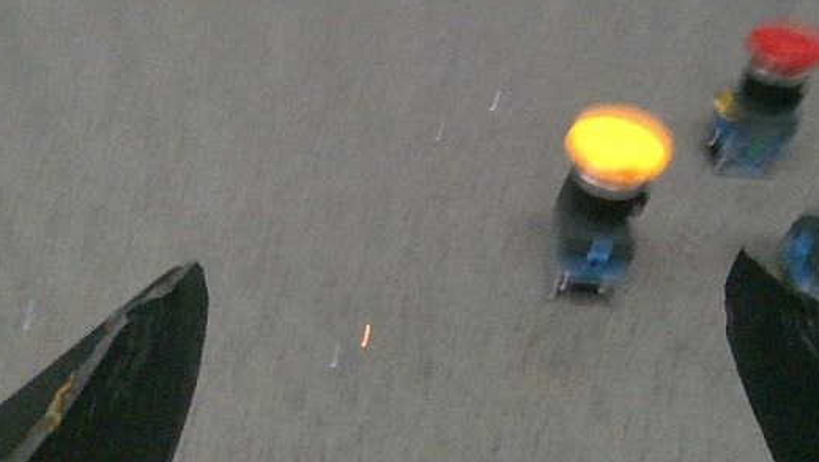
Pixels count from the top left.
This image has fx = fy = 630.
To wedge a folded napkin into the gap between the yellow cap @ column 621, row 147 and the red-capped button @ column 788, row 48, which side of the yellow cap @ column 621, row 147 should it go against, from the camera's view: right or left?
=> Right.
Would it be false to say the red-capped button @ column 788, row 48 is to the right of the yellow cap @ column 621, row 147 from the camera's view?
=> No.
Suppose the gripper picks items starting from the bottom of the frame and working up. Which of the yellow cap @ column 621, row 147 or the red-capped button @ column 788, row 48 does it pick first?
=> The yellow cap.
